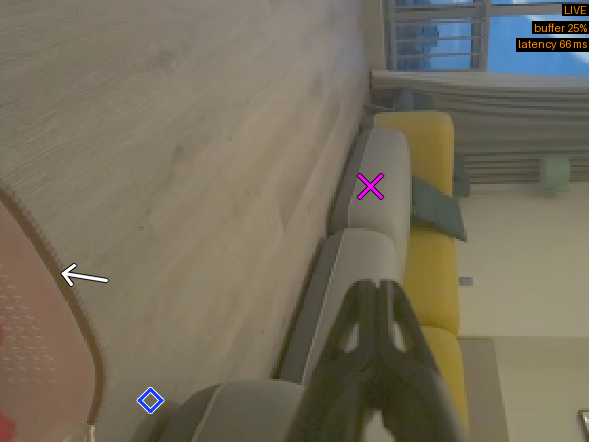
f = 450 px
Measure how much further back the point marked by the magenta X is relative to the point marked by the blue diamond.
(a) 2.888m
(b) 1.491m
b
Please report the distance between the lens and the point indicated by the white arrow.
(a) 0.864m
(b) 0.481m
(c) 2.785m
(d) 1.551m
b
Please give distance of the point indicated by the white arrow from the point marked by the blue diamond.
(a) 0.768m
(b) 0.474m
b
